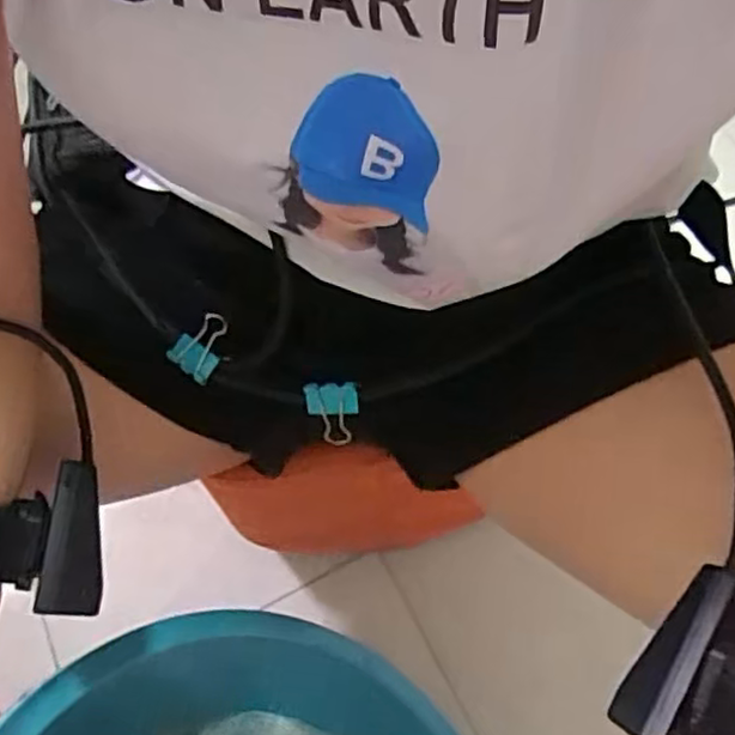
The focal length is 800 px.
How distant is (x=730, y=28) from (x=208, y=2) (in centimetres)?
13.6

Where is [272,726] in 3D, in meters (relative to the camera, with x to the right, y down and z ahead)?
(-0.067, 0.254, 0.564)

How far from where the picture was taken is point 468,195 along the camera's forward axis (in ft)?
0.774

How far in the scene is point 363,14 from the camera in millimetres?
210

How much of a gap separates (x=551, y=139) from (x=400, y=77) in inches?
1.73

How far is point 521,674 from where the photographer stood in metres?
0.681

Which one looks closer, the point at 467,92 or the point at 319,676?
the point at 467,92

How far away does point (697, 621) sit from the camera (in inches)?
11.28

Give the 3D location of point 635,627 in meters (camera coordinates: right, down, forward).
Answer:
(0.220, 0.214, 0.654)

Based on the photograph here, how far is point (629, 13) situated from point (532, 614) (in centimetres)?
59.3

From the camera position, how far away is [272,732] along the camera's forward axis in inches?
22.15

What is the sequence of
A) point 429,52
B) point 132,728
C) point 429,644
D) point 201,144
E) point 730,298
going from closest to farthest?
point 429,52, point 201,144, point 730,298, point 132,728, point 429,644

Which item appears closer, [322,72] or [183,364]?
[322,72]

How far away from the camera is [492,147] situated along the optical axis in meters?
0.219

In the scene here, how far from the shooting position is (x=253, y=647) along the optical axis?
594 millimetres

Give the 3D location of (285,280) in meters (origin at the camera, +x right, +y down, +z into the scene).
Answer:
(-0.036, -0.038, 0.350)

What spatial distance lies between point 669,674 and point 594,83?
0.205 meters

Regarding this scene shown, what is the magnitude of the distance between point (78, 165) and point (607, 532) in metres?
0.320

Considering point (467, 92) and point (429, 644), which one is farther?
point (429, 644)

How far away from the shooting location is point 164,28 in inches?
8.95

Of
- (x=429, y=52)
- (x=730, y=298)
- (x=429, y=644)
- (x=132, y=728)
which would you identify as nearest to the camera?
(x=429, y=52)

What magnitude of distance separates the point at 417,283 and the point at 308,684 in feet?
1.296

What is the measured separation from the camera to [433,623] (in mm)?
711
